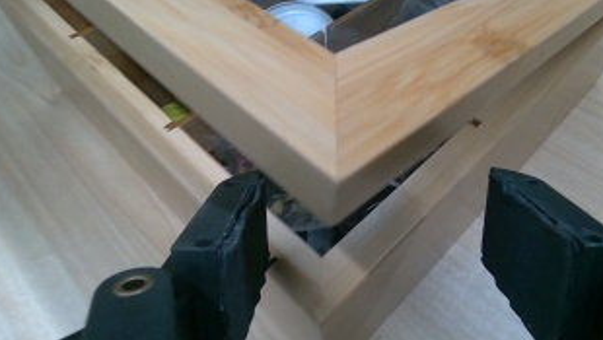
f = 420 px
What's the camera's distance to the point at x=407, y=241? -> 11.7 centimeters
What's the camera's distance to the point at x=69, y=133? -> 24.6 centimeters
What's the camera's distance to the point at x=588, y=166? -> 20.4 centimeters
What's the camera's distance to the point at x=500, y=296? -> 17.1 centimeters
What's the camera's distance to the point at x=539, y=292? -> 7.3 centimeters
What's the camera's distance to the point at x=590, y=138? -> 21.5 centimeters
